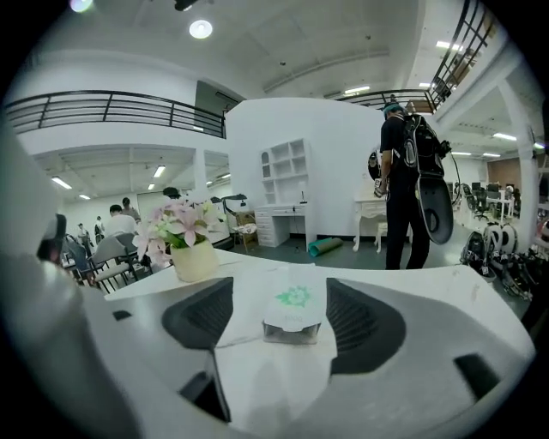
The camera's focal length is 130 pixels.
Along the camera's viewing axis, the point at <203, 174> is 2.9 meters out.
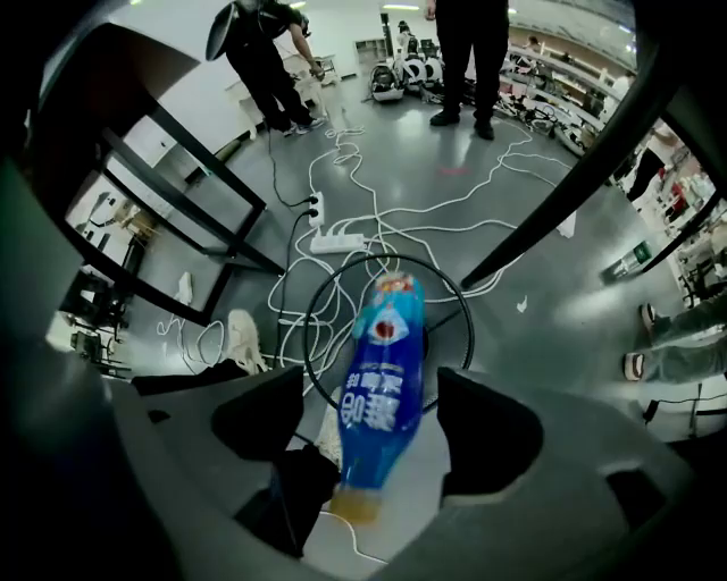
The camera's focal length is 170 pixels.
Along the camera's viewing axis, the point at <233, 156> is 1.5 meters out.
